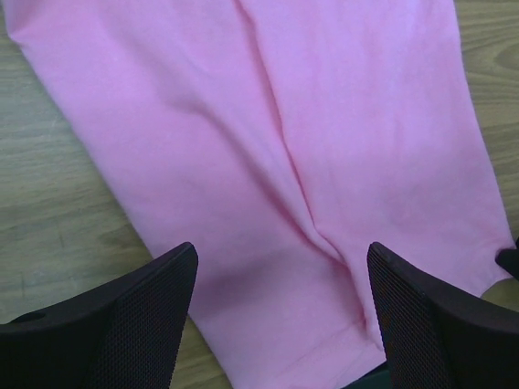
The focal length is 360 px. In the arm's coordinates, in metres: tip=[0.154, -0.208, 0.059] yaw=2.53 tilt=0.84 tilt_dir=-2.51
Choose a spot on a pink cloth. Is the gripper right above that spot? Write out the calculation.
Pink cloth: at (280, 127)
Spot straight below the gripper: (253, 234)
Gap right in the image ≈ 0.015 m
Gap up in the image ≈ 0.057 m
Image right, in the arm's axes = (cos(yaw), sin(yaw)) = (cos(2.53), sin(2.53)) = (-0.819, 0.574)
Image up, in the arm's axes = (-sin(yaw), cos(yaw)) = (-0.574, -0.819)
Move = gap right × image right + gap up × image up = 0.015 × (-0.819, 0.574) + 0.057 × (-0.574, -0.819) = (-0.045, -0.038) m
Goal = tip + move = (0.154, -0.208) + (-0.045, -0.038) = (0.109, -0.246) m
Distance to move = √((-0.045)² + (-0.038)²) = 0.059 m
Lined up (within 0.02 m)? 0.059 ≥ 0.02, so no
